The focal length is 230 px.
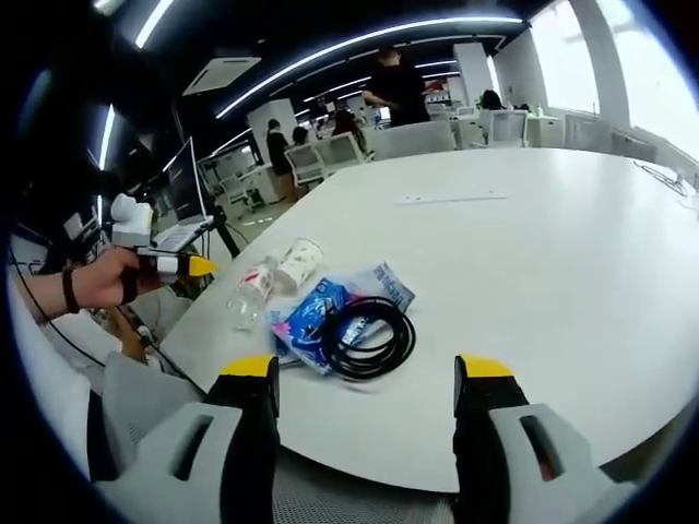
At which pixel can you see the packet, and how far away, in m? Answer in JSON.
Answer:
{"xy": [316, 318], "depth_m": 0.312}

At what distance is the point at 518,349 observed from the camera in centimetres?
19.8

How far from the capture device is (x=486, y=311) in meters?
0.257

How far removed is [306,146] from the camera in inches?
105.71

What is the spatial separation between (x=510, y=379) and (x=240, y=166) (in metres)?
5.825

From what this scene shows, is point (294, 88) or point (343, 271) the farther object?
point (294, 88)

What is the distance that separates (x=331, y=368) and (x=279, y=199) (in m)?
4.316

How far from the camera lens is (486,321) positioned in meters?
0.246

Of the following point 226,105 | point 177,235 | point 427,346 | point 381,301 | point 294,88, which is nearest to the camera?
point 427,346

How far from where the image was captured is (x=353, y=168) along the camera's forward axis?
1163 millimetres

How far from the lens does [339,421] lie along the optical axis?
0.196 meters

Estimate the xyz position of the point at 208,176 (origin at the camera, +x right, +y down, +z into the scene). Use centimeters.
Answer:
(-347.3, -180.0, 419.5)

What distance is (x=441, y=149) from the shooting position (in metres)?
1.093

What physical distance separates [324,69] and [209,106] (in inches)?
107.75

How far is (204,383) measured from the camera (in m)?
0.265

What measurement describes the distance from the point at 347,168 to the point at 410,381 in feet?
3.831

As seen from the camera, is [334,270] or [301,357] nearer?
[301,357]

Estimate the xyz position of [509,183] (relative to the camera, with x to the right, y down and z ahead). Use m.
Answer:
(0.427, -0.204, 0.538)
